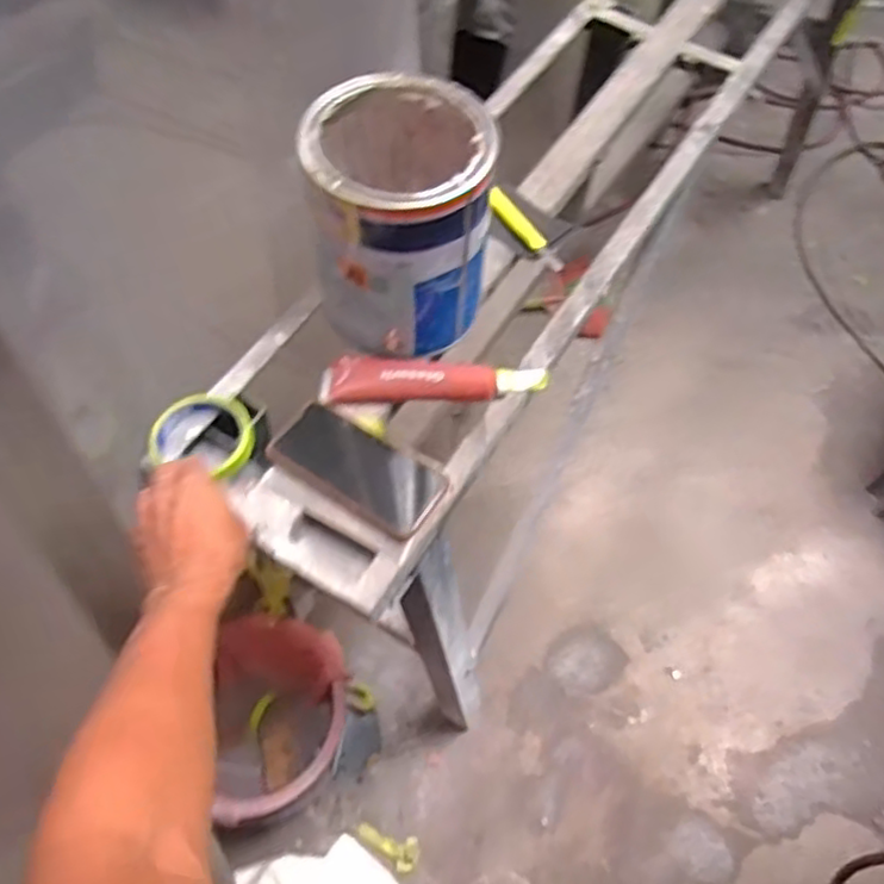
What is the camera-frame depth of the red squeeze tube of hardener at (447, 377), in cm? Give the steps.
Edge pixels: (322, 382), (548, 374)
Actual size across the line of sight ≈ 22.1 cm
Size in pixels = √((548 − 322)² + (382 − 374)²) = 226 px
Focal length ≈ 770 px
Depth = focal length × actual size / size in pixels = 770 × 22.1 / 226 = 75.3 cm
